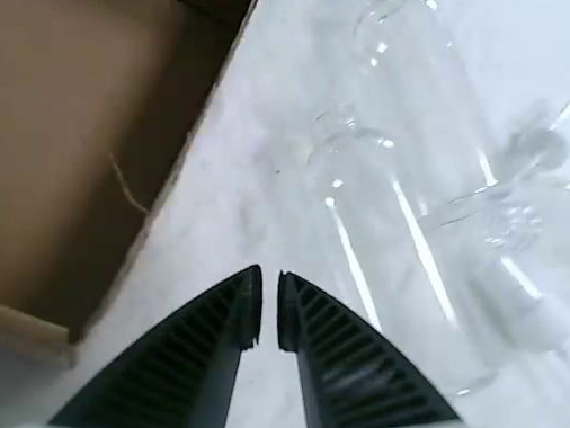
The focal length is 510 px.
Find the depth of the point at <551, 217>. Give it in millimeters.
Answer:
approx. 258 mm
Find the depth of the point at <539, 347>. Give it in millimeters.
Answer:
approx. 222 mm
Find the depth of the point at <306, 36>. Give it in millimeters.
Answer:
approx. 256 mm
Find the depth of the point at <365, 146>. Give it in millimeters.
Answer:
approx. 239 mm
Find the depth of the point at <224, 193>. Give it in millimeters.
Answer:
approx. 210 mm
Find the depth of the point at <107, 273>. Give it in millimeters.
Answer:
approx. 182 mm
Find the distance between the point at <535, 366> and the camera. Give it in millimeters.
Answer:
approx. 221 mm
